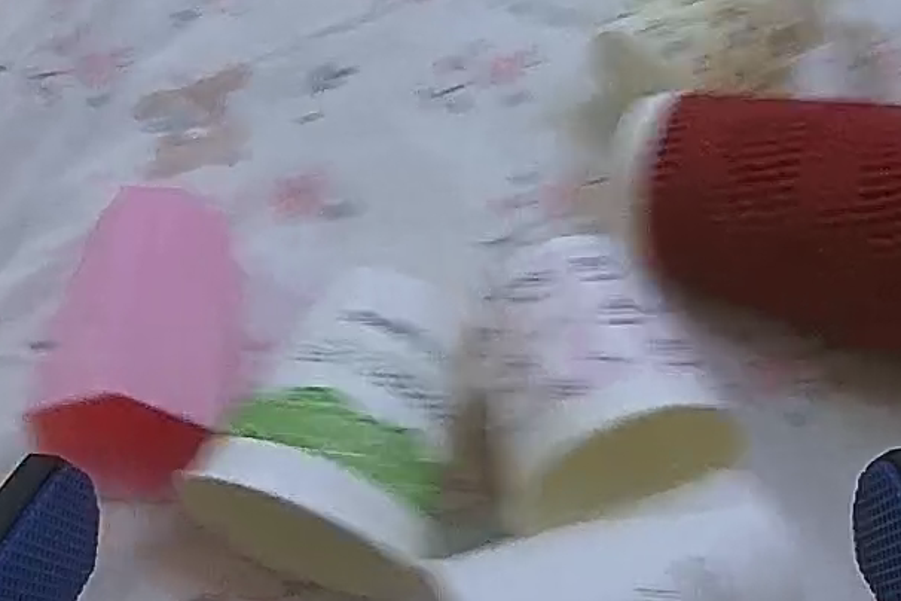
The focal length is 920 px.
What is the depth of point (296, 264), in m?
0.338
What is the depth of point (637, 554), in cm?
20.2
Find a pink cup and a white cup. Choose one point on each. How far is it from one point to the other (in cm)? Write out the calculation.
Pink cup: pixel (139, 380), depth ~ 25.3 cm
White cup: pixel (320, 473), depth ~ 22.0 cm
Offset in the image plane ~ 6.2 cm
Depth offset = 25.3 - 22.0 = 3.3 cm
Total distance = sqrt(offset in the image plane**2 + depth offset**2) = sqrt(6.2**2 + 3.3**2) = 7.0 cm
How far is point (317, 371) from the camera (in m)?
0.244
